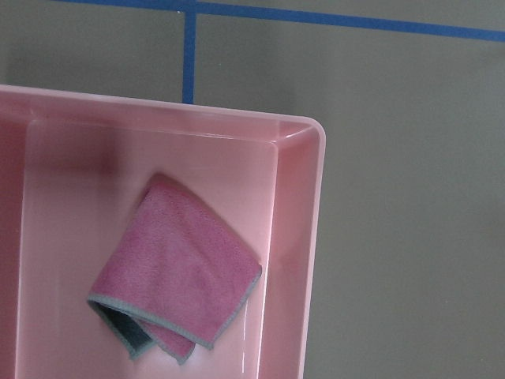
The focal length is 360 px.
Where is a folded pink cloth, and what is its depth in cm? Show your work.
Pixel: (176, 273)
Edges: (128, 350), (215, 215)
Size in pixels = √((215 - 128)² + (350 - 215)²) = 161 px
Actual size ≈ 14.4 cm
Depth = focal length × actual size / size in pixels = 360 × 14.4 / 161 = 32.2 cm
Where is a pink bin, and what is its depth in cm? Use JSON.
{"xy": [296, 237], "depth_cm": 28.3}
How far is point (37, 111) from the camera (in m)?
0.288
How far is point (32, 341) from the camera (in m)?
0.327
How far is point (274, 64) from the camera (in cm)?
34.0
